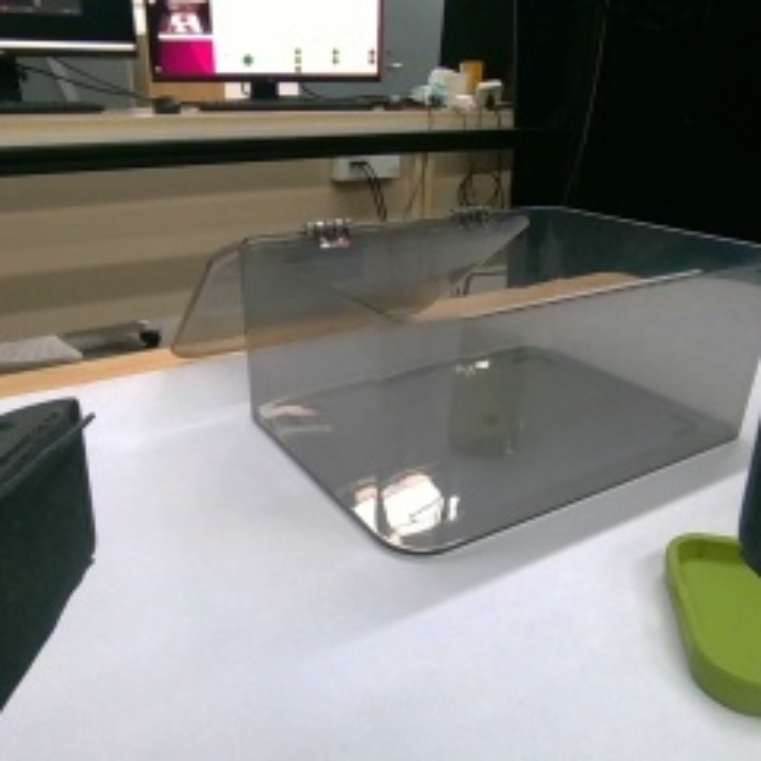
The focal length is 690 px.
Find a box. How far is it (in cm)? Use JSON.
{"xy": [502, 356], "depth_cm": 24.8}
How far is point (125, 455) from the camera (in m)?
0.346
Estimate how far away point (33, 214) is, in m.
1.303
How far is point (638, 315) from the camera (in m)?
0.278
